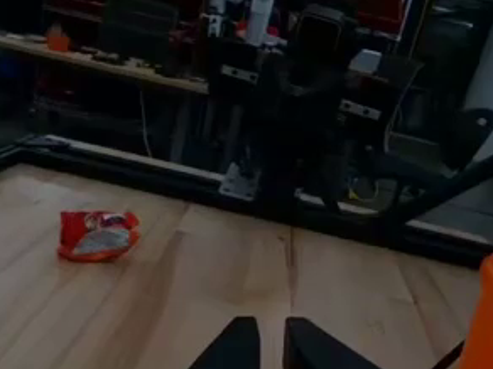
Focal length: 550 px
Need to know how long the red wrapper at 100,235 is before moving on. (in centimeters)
7.4 centimeters
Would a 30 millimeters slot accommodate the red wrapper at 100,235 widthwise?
no
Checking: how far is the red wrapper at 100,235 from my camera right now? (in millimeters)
528 millimeters
